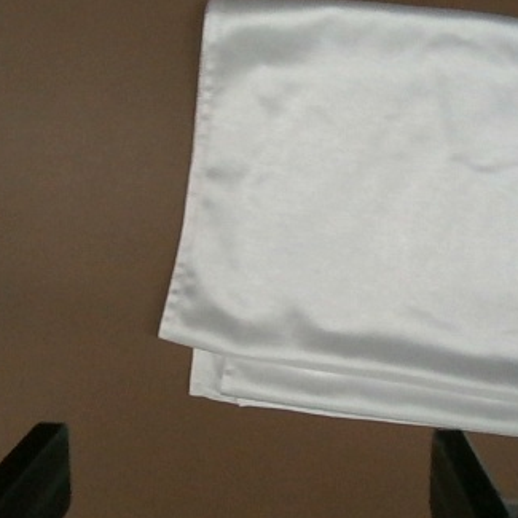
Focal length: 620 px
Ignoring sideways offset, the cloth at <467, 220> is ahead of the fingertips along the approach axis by 37.5 centimetres.
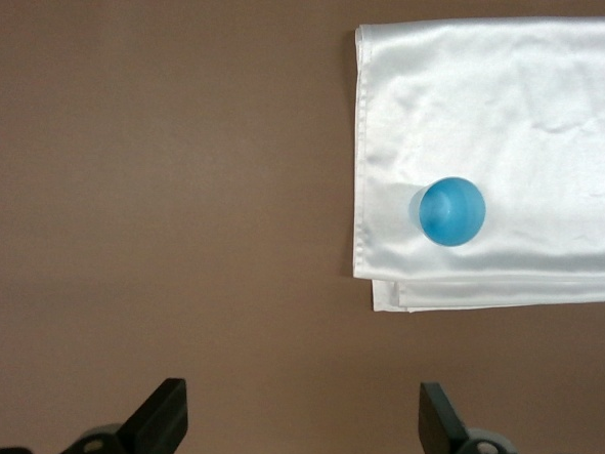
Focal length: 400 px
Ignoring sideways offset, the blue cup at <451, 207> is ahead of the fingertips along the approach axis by 28.1 centimetres.
